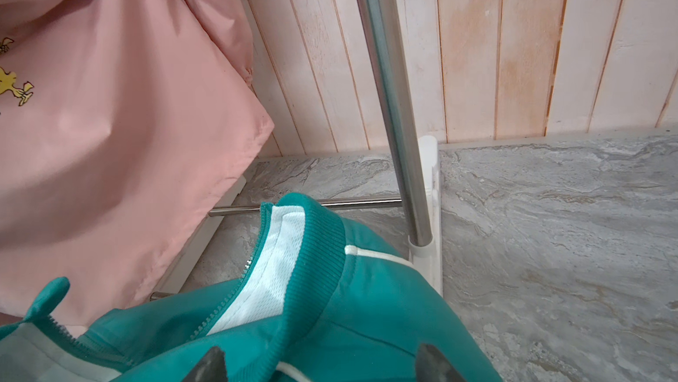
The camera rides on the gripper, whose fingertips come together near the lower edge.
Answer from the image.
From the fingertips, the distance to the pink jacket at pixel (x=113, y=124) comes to three hundred sixteen millimetres.
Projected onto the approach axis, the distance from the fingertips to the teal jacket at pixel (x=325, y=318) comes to forty-five millimetres.
